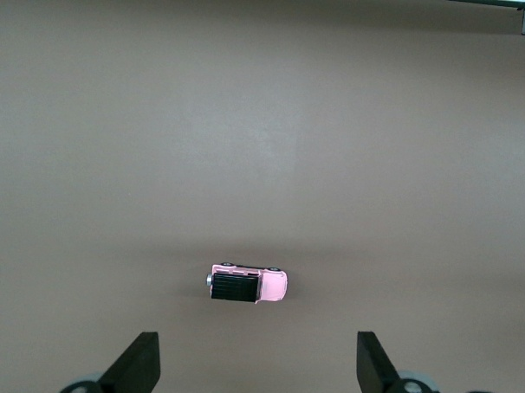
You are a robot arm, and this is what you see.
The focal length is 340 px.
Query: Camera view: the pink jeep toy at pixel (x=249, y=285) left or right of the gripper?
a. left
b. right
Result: a.
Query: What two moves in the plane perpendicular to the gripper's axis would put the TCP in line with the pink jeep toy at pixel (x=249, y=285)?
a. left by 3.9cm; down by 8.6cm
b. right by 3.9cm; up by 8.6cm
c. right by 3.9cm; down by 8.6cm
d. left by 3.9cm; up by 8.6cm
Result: a.
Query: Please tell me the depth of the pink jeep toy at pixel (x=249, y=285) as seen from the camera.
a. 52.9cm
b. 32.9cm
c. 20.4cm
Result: a.
